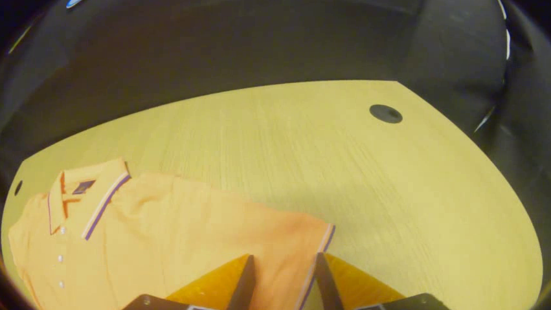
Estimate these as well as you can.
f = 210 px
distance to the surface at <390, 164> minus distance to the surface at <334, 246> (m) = 0.06
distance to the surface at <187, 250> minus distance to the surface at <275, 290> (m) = 0.02
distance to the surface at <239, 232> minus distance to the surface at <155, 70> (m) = -0.12
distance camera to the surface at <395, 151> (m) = 0.20
